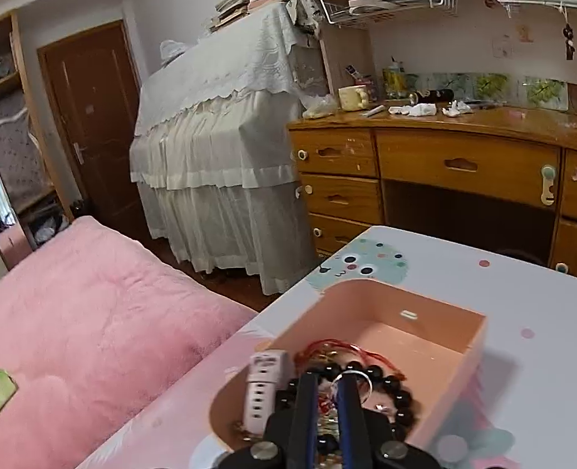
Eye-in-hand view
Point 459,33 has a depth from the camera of 990 millimeters.
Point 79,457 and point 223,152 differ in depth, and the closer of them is point 79,457.
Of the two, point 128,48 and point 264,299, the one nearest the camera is point 264,299.
